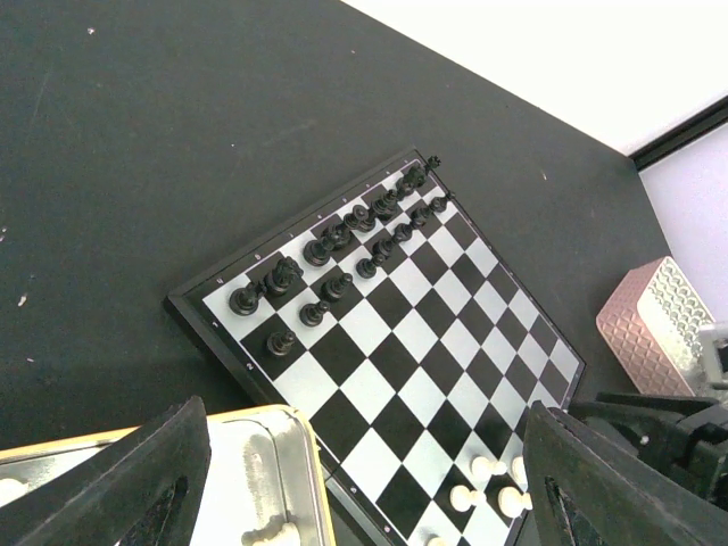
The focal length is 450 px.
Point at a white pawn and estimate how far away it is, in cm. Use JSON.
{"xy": [514, 501], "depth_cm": 31.1}
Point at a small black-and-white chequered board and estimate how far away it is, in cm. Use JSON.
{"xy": [415, 380], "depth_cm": 32.2}
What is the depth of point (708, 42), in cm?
63.6
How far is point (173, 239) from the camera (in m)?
0.284
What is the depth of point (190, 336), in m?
0.263
